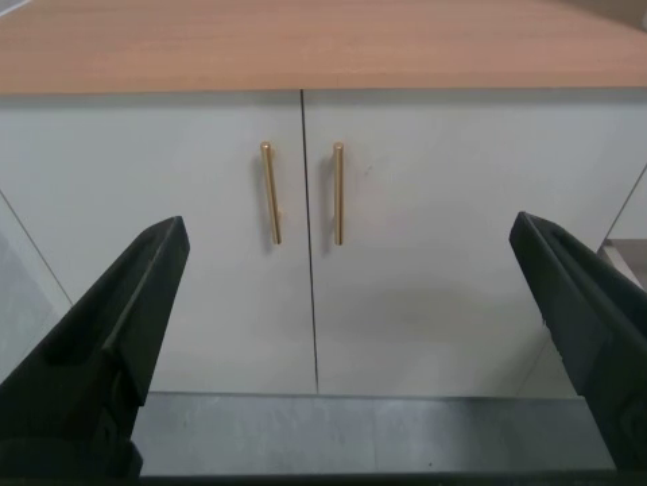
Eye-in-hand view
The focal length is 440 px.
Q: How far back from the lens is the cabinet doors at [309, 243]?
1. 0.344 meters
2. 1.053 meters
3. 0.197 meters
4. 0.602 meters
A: 4.
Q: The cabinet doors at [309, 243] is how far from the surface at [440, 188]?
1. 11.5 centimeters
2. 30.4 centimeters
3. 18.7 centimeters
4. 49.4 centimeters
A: 3.
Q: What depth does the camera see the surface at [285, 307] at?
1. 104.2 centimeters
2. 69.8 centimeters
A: 2.
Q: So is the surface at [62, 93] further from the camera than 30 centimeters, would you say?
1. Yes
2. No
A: 1.
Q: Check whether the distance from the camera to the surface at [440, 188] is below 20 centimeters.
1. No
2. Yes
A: 1.
